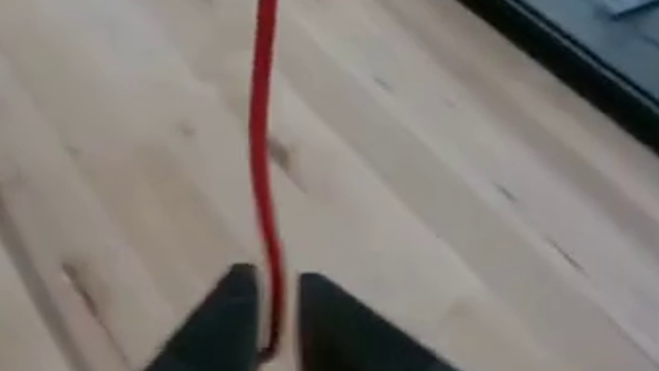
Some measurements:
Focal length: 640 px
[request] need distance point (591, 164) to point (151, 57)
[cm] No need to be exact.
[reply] about 26 cm
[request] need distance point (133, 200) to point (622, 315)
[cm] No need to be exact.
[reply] about 23 cm
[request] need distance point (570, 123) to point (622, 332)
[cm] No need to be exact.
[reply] about 15 cm
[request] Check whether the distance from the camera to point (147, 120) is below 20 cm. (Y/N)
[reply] N
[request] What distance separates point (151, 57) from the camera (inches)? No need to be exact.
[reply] about 13 in
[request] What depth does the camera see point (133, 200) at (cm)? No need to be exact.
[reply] about 27 cm
